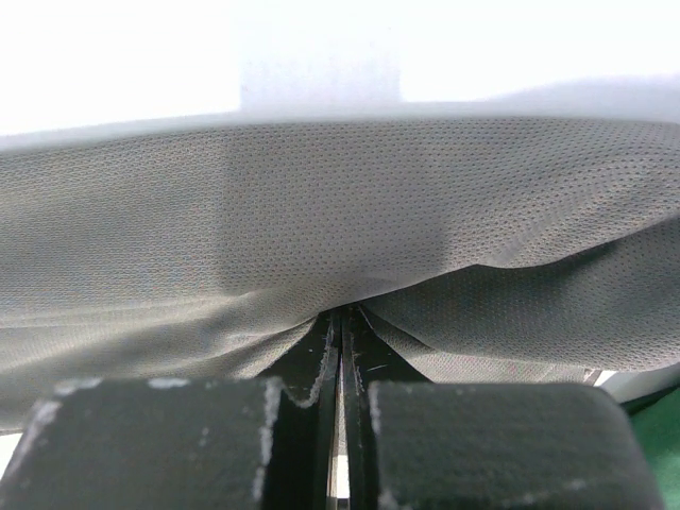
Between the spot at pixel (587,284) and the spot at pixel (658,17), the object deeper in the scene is the spot at pixel (587,284).
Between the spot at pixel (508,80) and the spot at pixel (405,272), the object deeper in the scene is the spot at pixel (405,272).
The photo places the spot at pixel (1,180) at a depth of 107 mm.
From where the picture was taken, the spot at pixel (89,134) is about 100 mm away.
